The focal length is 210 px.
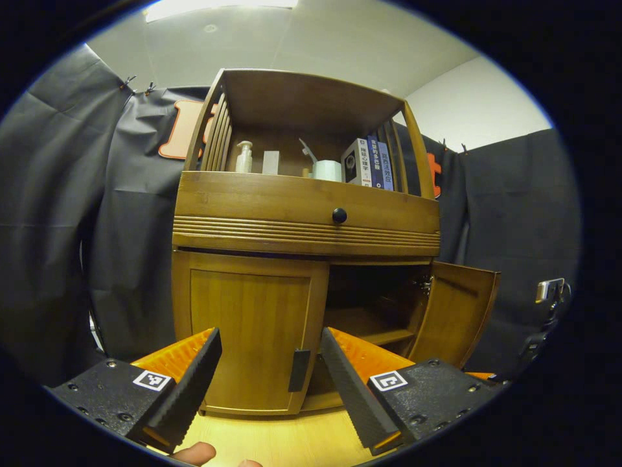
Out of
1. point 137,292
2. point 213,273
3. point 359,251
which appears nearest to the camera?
point 213,273

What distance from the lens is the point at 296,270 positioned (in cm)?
33.7

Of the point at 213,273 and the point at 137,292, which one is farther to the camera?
the point at 137,292

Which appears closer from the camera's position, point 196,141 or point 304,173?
point 196,141

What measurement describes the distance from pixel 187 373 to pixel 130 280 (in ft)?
2.144

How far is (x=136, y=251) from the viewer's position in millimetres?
485

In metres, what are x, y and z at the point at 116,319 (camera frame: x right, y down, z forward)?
(-0.626, 0.336, 0.400)

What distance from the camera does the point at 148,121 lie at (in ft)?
1.690

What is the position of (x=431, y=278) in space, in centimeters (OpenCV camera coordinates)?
(26.8, 10.7, 38.9)

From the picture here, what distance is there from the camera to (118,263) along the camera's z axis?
0.435 meters

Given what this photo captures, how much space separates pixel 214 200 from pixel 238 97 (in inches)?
19.12

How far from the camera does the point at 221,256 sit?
11.86 inches

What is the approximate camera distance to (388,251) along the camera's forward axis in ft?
1.225

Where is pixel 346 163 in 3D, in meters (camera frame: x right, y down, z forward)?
(0.129, -0.264, 0.662)

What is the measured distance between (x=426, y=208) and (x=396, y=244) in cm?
12.7

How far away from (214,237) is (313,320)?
9.40 inches

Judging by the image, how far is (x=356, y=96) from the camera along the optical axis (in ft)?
1.618

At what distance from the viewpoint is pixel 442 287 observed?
1.160 feet

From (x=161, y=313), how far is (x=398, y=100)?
1118 mm

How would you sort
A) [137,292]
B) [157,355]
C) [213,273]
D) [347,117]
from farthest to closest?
[347,117] > [137,292] > [213,273] > [157,355]

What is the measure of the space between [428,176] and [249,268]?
463 mm

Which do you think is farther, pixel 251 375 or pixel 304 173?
pixel 304 173

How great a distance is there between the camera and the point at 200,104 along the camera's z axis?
626 mm
